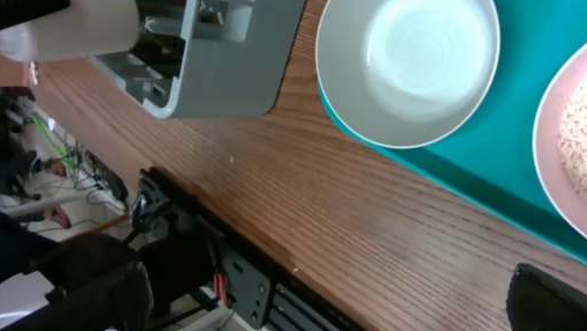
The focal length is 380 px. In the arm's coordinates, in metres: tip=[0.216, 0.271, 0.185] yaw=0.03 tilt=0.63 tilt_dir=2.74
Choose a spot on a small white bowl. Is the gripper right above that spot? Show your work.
Small white bowl: pixel (408, 42)
Where the gripper would land: (485, 156)
Error right in the picture: about -0.056 m
Error up in the picture: about 0.077 m
Picture right, in the arm's axes = (cos(yaw), sin(yaw)) = (cos(0.03), sin(0.03)) = (1.000, 0.030)
Picture up, in the arm's axes = (-sin(yaw), cos(yaw)) = (-0.030, 1.000)
Move = error right * picture right + error up * picture up = -0.056 * (1.000, 0.030) + 0.077 * (-0.030, 1.000) = (-0.058, 0.075) m
Target = tip + move = (0.216, 0.271) + (-0.058, 0.075) = (0.158, 0.346) m
Distance to move = sqrt((-0.058)^2 + 0.075^2) = 0.095 m
Lined up (within 0.02 m)? 0.095 >= 0.02, so no
